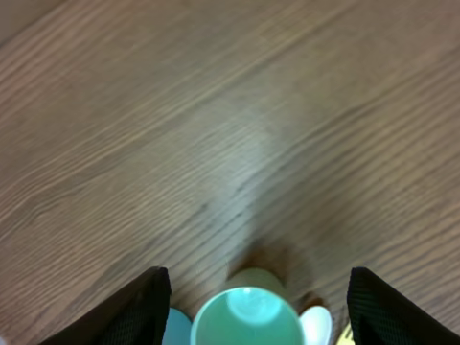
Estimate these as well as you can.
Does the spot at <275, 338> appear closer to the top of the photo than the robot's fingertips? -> No.
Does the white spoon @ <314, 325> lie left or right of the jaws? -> My answer: right.
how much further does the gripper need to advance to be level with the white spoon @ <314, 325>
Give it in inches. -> Approximately 5.0 in.
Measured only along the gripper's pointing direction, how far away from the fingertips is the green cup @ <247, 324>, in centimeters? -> 13.3 cm.
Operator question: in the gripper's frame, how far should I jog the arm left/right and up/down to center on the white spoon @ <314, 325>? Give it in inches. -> It's 2.2 in to the right and 6.8 in down in the gripper's frame.
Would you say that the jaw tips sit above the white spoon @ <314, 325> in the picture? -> Yes.
